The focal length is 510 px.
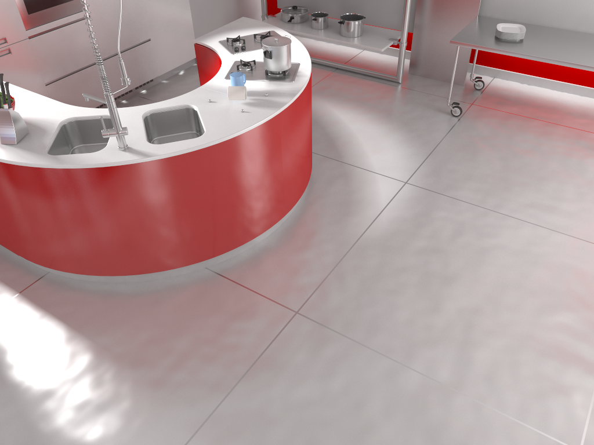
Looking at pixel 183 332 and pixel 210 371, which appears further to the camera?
pixel 183 332

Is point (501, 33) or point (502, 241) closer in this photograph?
point (502, 241)

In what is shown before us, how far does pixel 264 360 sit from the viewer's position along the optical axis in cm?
269

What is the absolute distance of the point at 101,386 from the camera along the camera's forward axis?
259cm

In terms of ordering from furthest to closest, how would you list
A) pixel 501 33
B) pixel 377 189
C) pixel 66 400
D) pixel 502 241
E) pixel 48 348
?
pixel 501 33 > pixel 377 189 > pixel 502 241 > pixel 48 348 > pixel 66 400

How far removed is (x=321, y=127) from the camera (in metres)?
4.56

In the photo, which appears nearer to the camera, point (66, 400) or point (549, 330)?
point (66, 400)

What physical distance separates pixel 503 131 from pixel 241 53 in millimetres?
2351

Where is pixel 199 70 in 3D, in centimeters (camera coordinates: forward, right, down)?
(400, -76, -118)

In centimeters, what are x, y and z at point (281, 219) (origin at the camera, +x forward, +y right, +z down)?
(343, -11, -2)

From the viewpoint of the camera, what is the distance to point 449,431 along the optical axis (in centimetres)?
236

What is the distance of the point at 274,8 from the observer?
6.31 meters

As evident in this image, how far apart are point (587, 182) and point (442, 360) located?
2102mm

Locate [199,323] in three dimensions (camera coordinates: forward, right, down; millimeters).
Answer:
(2886, -548, 568)

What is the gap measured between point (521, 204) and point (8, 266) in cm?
347

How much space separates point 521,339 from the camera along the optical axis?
2750 millimetres

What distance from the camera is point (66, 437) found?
238cm

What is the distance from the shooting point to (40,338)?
2831mm

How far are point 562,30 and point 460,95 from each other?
3.27 ft

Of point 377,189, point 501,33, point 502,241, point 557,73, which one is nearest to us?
point 502,241

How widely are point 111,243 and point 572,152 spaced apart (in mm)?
3570

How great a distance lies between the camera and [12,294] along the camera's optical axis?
3.09 metres

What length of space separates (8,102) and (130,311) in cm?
129
